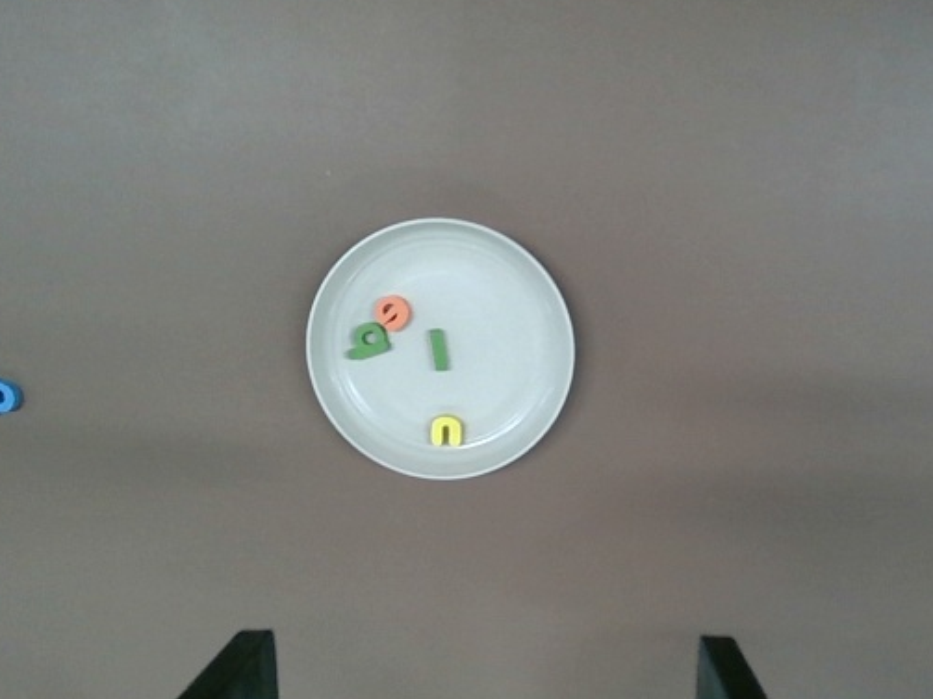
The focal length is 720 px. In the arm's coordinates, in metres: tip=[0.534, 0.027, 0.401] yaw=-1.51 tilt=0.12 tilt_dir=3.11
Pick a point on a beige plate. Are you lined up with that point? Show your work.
Beige plate: pixel (498, 312)
Spot straight below the gripper: (526, 348)
Offset right in the image ≈ -0.021 m
Offset up in the image ≈ 0.027 m
Image right, in the arm's axes = (cos(yaw), sin(yaw)) = (cos(-1.51), sin(-1.51)) = (0.061, -0.998)
Image up, in the arm's axes = (-sin(yaw), cos(yaw)) = (0.998, 0.061)
Move = offset right × image right + offset up × image up = -0.021 × (0.061, -0.998) + 0.027 × (0.998, 0.061) = (0.026, 0.023) m
New position = tip + move = (0.534, 0.027) + (0.026, 0.023) = (0.560, 0.050) m
Distance to move = √(0.026² + 0.023²) = 0.035 m
Lined up (within 0.02 m)? 0.035 ≥ 0.02, so no
